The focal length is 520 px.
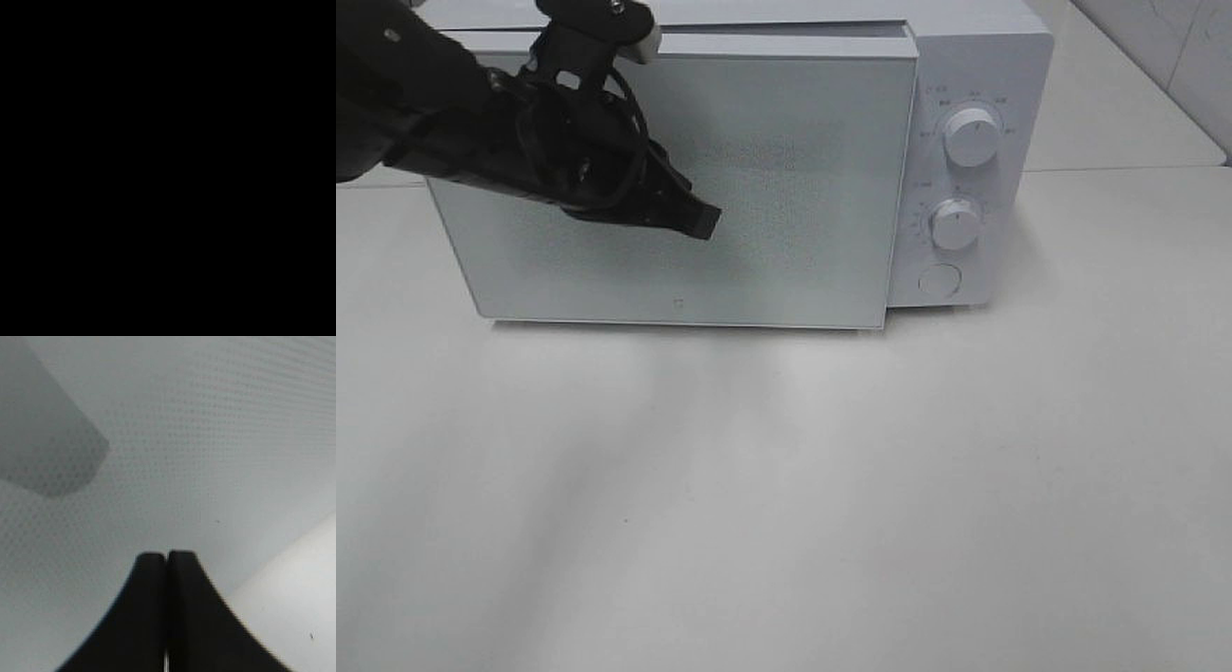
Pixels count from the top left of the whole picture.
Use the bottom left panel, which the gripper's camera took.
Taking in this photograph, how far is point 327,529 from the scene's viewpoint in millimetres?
320

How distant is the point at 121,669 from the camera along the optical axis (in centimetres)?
7.5

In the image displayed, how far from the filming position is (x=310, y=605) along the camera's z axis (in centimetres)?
30.1

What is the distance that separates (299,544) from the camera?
0.317 m

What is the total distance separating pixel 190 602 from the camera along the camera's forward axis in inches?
3.71

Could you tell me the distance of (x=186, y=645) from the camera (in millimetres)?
83

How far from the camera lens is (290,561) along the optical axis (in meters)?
0.312

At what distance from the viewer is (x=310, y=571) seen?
0.309 meters

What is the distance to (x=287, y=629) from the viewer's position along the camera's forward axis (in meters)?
0.296
